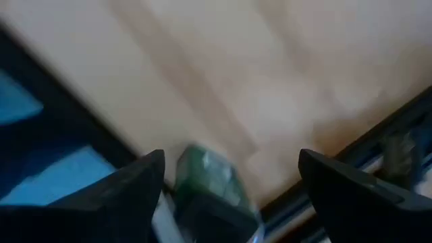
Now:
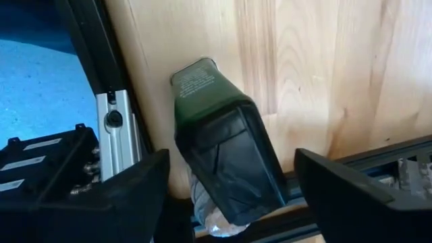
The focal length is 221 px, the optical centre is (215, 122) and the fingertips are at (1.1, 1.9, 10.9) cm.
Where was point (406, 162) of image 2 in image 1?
[386, 140]
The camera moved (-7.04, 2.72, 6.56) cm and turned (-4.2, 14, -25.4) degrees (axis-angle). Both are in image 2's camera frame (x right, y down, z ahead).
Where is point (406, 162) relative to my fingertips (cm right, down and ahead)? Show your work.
In image 1: (386, 140)
Lens distortion: small
Without the rotation = (386, 140) rotated by (4.2, -14, 25.4) degrees = (296, 174)
Shift in x = 296 - 406 = -110 px
Pixels from centre = 296 - 215 = 81 px
Depth = (focal length · move right - pixels from centre · move ahead) / shift = (221 · (-7.04) - 81 · 6.56) / (-110) = (-1555.84 - 531.36) / (-110) = -2087.2 / (-110) = 19.0 cm
Right of the camera ≈ 16.6 cm
Down from the camera ≈ 3.5 cm
From the fingertips = (right, down, depth) - fingertips = (16.6, 3.5, 19.0) - (1.1, 1.9, 10.9) = (15.5, 1.6, 8.1) cm
If I closed now, would that point be between the fingertips? no
